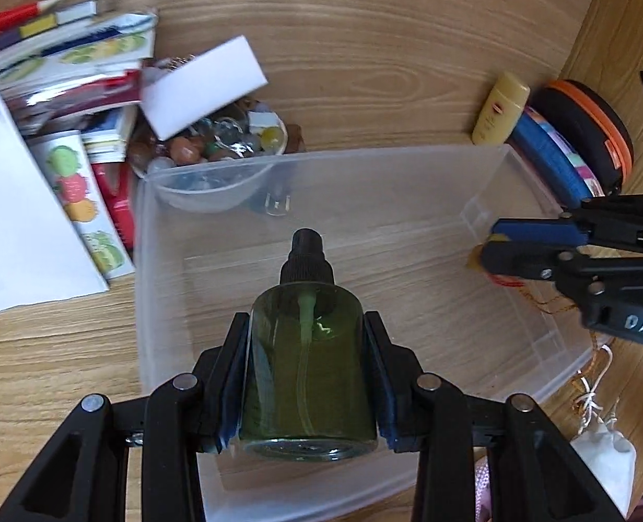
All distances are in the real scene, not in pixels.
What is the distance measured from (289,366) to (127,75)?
0.429 feet

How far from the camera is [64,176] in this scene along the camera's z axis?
11.6 cm

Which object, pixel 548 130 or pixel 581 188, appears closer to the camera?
pixel 581 188

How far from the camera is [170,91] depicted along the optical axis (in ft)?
0.480

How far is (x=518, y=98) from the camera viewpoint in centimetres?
27.0

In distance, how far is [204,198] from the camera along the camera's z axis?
0.177 meters

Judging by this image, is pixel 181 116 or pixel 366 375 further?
pixel 181 116

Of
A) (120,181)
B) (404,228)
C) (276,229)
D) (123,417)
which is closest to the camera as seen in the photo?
(123,417)

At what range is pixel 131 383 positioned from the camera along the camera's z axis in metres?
0.152

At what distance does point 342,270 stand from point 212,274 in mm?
87

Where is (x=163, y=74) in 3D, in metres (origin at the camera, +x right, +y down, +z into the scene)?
(-0.089, -0.104, 0.143)

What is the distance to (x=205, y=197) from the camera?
176 millimetres

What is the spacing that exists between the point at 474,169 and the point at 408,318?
12.3 centimetres

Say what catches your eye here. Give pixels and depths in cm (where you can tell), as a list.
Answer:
- orange-rimmed case (591, 133)
- clear plastic bin (492, 164)
- yellow tube (500, 109): 29.4 cm
- dark green spray bottle (307, 373): 8.3 cm

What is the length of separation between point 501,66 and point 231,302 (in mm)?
382

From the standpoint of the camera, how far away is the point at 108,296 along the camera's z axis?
0.581 ft

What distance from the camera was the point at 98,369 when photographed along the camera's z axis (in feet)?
0.495

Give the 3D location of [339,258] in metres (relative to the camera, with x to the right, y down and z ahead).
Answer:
(0.012, -0.002, 0.224)
